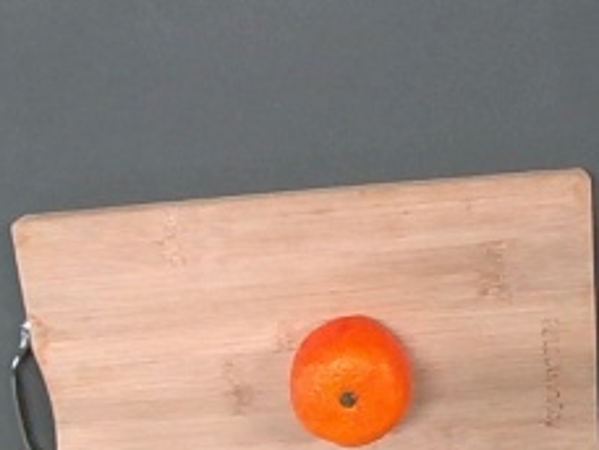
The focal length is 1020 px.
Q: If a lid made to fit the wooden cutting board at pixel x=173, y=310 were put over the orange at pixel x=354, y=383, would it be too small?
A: no
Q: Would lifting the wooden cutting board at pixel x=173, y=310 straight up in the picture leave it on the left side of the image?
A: yes
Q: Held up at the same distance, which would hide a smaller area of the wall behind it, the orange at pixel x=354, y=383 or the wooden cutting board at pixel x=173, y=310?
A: the orange
